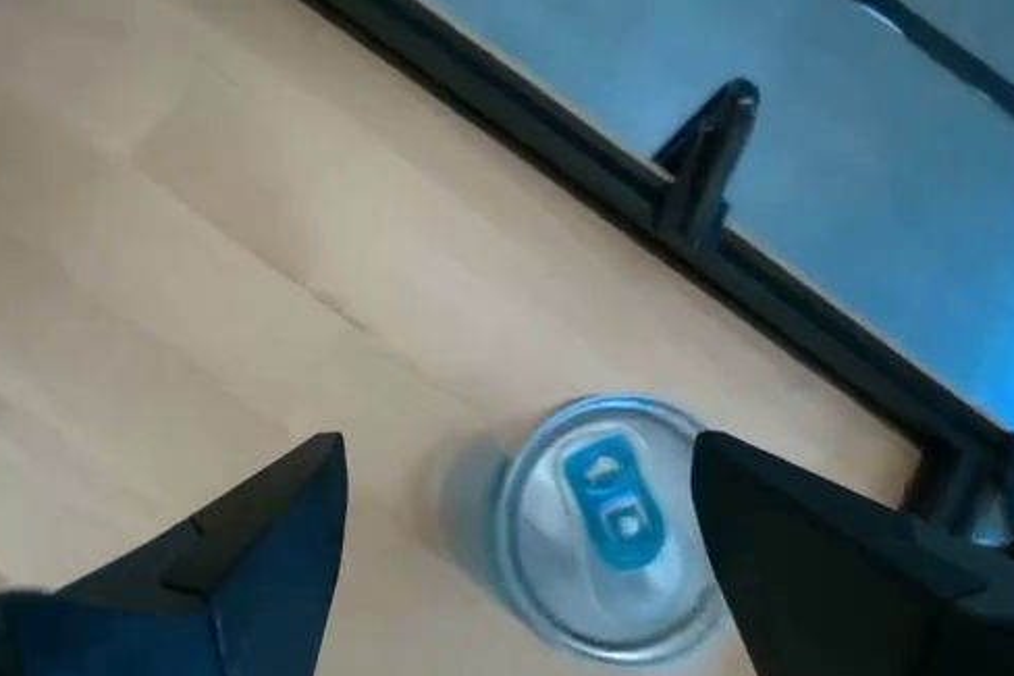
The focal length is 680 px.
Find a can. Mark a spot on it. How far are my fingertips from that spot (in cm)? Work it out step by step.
Where the fingertips would meet: pixel (520, 471), depth ~ 10.9 cm
Can: pixel (595, 562), depth ~ 25.3 cm
Forward = object depth - fingertip depth = 25.3 - 10.9 = 14.4 cm
Right of the fingertips ~ 4.2 cm
Down from the fingertips ~ 5.9 cm
Total distance = sqrt(forward**2 + right**2 + down**2) = sqrt(14.4**2 + 4.2**2 + 5.9**2) = 16.1 cm
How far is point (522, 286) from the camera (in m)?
0.276
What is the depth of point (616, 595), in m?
0.254
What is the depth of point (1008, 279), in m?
1.418
